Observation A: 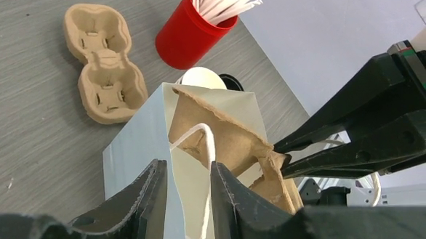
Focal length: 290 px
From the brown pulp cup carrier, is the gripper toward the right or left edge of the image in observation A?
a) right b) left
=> a
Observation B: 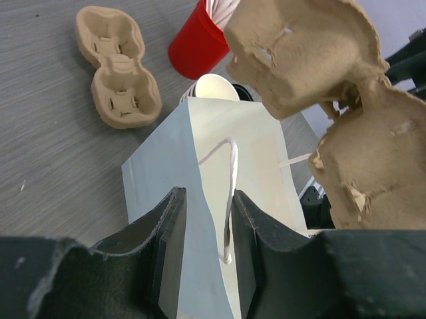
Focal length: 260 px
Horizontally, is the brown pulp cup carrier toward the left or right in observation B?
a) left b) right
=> a
